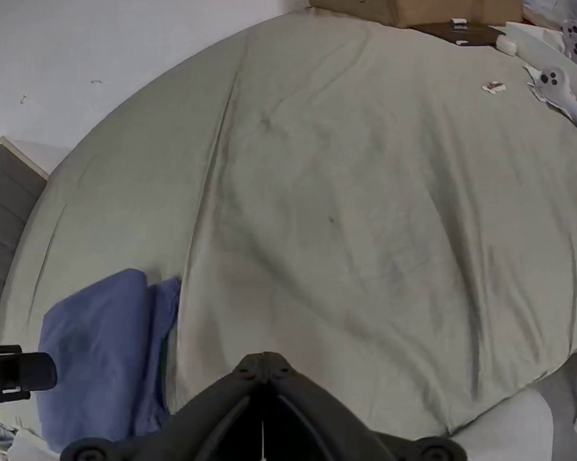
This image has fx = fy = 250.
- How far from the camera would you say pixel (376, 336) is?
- 15 centimetres
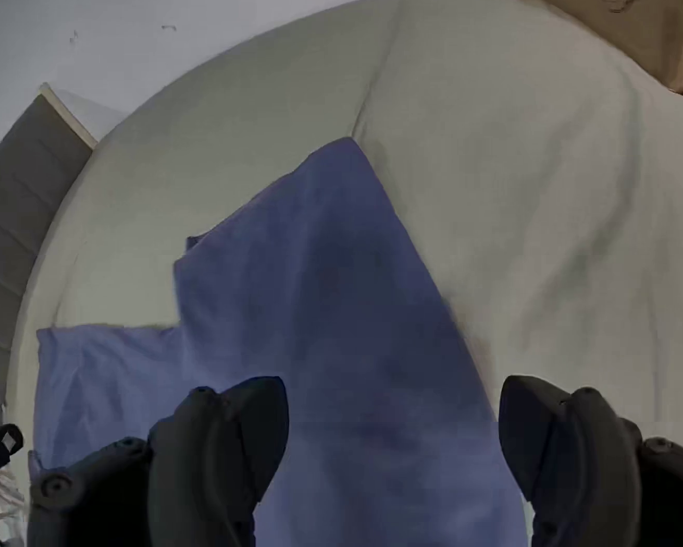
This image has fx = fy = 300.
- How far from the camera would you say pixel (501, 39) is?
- 24 centimetres
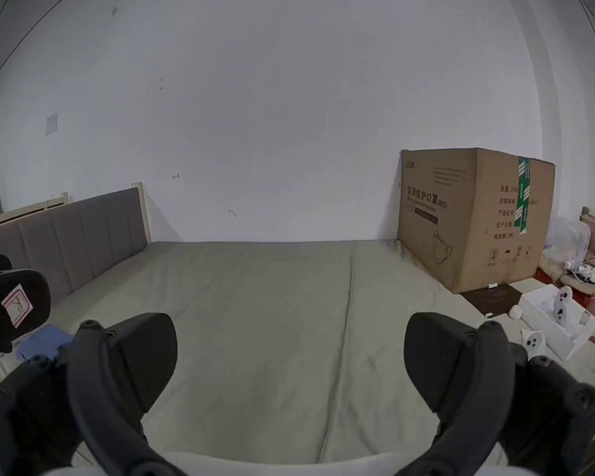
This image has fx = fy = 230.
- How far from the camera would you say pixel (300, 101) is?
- 101 centimetres
